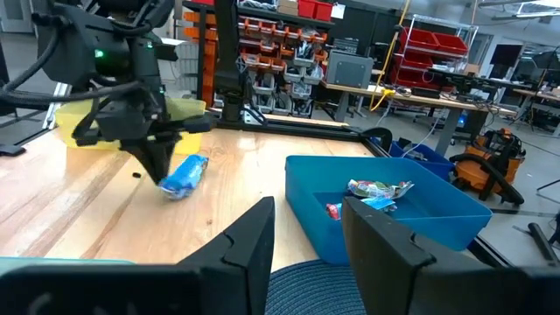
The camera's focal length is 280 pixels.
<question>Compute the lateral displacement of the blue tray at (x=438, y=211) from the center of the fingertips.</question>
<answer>Lining my fingers up with the blue tray at (x=438, y=211) takes a sideways move of 0.246 m right.</answer>
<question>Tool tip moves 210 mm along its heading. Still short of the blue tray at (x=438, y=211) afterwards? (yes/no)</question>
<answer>Yes.</answer>
